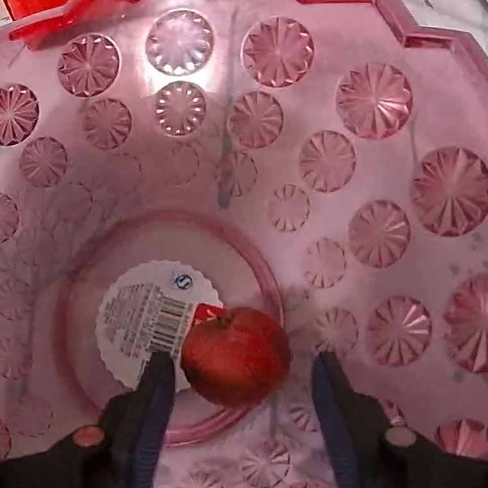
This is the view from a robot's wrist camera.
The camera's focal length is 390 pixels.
[request] Judging by the image, how wide do you think the apple is?
[reply] about 35 mm
